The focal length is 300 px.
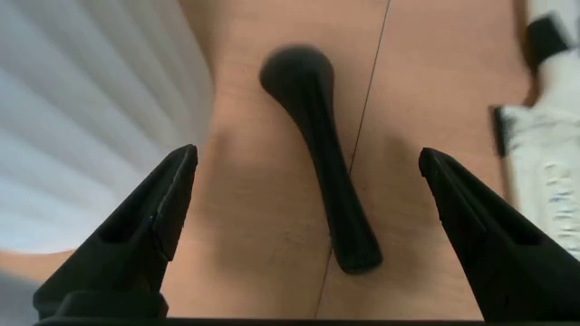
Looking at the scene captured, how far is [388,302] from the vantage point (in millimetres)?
150

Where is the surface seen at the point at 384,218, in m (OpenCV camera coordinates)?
(0.054, 0.032, 0.167)

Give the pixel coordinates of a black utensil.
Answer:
(316, 155)

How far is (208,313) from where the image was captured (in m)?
0.15

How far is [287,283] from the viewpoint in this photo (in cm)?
15.5

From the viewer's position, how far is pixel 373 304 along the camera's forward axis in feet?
0.49

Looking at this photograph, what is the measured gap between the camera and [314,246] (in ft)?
0.53

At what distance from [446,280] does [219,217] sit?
0.12 metres

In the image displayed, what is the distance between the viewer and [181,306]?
15.4 cm

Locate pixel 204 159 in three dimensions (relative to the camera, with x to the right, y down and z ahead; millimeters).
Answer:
(-50, -1, 177)

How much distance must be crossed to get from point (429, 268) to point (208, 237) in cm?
11.9

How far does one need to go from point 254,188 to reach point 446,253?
0.362 feet

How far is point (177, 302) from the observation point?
0.16 meters

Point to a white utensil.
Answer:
(544, 172)

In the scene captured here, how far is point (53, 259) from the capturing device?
0.548ft
